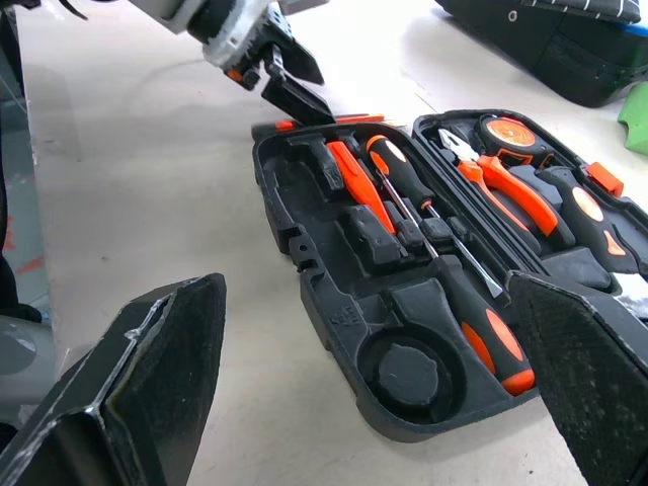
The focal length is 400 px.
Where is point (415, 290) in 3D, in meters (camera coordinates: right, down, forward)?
(0.057, 0.028, 0.242)

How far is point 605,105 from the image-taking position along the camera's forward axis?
0.49 meters

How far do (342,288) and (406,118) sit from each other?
238 mm

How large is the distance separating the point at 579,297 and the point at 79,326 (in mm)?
241

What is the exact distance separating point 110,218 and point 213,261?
0.274ft

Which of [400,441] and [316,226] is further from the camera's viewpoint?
[316,226]

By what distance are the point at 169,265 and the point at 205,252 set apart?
0.94 inches

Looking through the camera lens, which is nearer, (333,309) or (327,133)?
(333,309)

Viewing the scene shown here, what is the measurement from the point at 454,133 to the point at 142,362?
355 mm

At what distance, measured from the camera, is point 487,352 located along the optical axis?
0.22 m

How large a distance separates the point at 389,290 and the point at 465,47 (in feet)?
1.56

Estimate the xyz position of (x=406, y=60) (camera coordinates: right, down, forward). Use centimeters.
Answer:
(10.9, -23.6, 50.8)

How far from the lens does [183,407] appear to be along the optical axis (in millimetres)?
71

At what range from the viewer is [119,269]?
9.85 inches

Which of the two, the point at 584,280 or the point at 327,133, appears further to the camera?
the point at 327,133

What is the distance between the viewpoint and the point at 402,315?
231mm

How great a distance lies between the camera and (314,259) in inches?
9.54

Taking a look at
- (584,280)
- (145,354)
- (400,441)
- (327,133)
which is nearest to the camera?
(145,354)

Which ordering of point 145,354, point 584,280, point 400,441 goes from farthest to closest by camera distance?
point 584,280, point 400,441, point 145,354

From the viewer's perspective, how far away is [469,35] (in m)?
0.59

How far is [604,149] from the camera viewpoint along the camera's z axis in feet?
1.40

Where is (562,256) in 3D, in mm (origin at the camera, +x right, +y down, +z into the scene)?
(168, 9, 277)

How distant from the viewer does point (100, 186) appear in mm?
295
